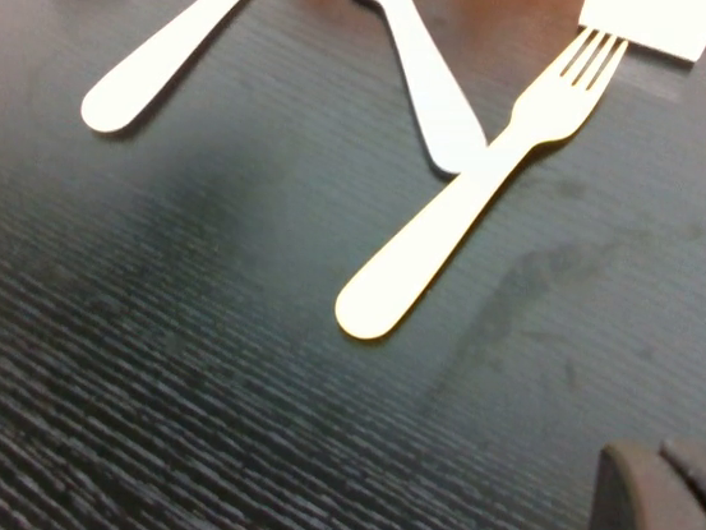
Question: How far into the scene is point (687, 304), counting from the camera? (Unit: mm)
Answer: 287

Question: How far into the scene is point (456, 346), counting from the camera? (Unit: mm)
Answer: 280

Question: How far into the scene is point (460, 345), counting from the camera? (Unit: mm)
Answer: 280

